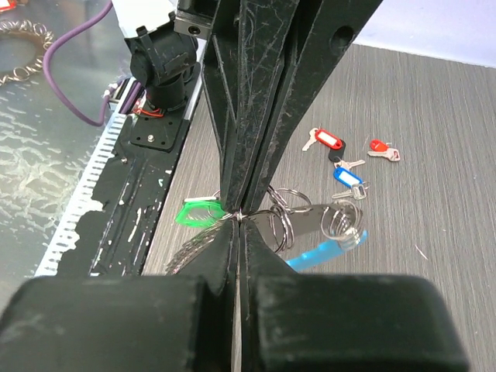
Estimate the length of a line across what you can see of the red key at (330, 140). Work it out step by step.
Actual size: about 4.7 cm
Edge pixels: (316, 132), (341, 147)
Size in the image = sqrt((341 - 316)^2 + (147 - 132)^2) = 29 px
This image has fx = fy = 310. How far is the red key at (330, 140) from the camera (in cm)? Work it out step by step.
Depth = focal length * actual size / size in the image = 310 * 4.7 / 29 = 50.2 cm
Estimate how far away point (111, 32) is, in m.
0.595
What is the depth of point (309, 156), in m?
0.491
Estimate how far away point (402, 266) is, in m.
0.418
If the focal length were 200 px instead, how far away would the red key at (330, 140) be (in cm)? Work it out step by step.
Depth = focal length * actual size / size in the image = 200 * 4.7 / 29 = 32.4 cm
